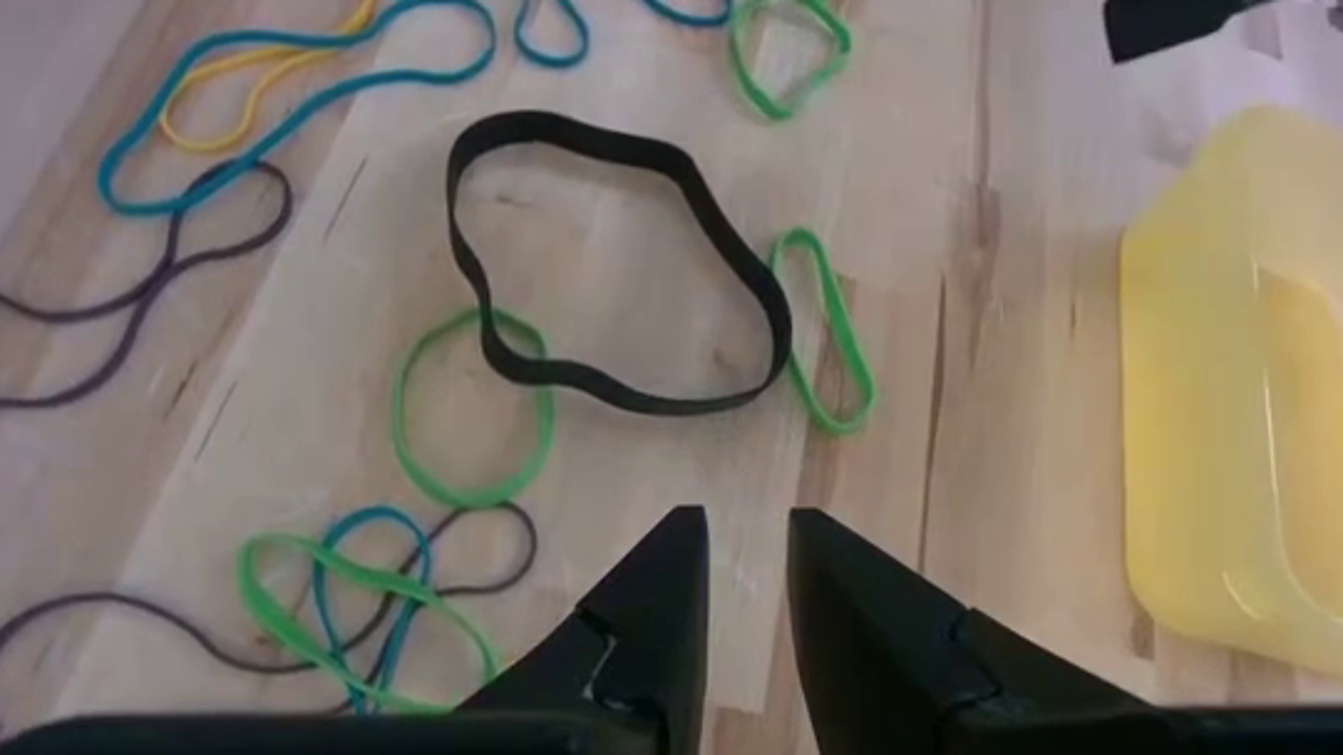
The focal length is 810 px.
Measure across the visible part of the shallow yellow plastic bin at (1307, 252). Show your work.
Real span ≈ 18.9 cm
Edges: (1304, 117), (1304, 666)
Apparent span = 666 - 117 = 549 px
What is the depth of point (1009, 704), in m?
0.060
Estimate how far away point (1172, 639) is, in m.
0.271
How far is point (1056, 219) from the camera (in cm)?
33.1
